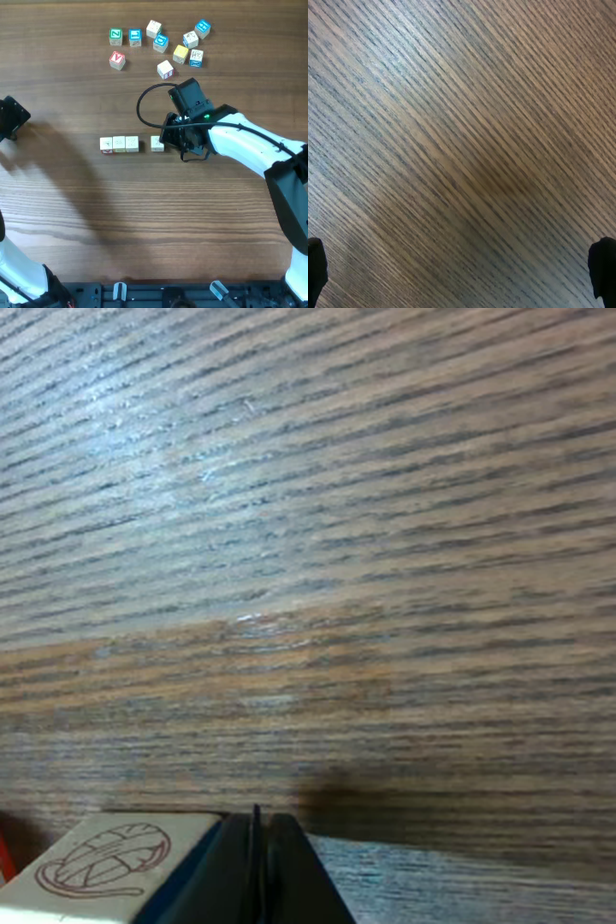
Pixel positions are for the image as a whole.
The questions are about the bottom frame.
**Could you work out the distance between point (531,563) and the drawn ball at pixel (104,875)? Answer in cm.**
7.5 centimeters

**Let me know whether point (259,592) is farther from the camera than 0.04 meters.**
yes

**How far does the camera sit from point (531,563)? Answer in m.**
0.078 meters

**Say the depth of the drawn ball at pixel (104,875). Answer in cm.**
9.1 centimeters

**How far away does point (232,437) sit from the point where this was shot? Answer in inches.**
3.4 inches

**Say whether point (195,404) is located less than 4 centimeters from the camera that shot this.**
no

